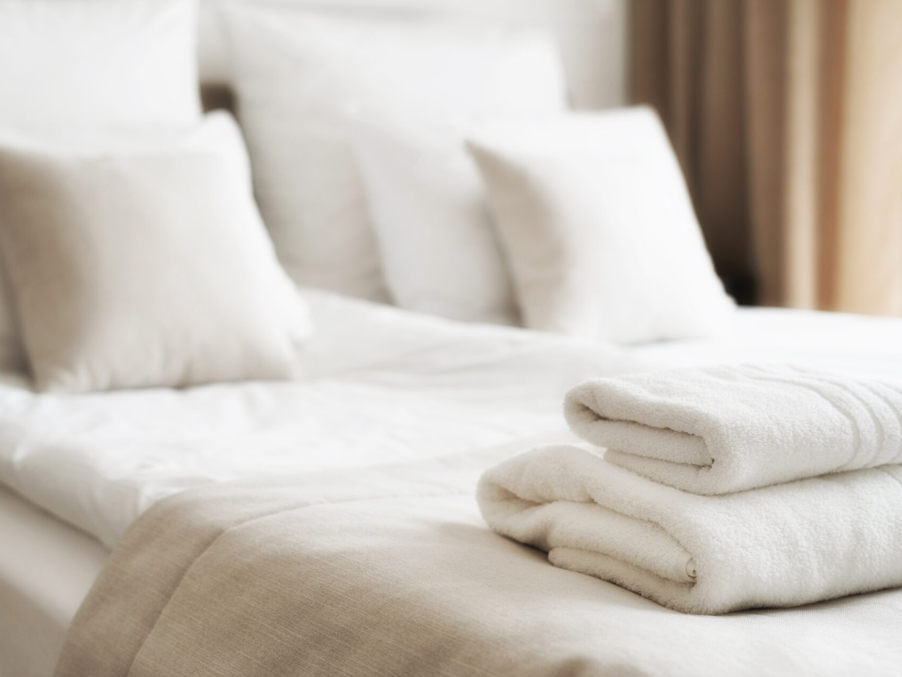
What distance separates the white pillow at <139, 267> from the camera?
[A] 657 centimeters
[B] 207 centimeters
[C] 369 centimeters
B
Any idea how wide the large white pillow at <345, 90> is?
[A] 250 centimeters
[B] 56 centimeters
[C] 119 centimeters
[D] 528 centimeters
B
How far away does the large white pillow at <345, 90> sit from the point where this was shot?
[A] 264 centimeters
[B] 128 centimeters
A
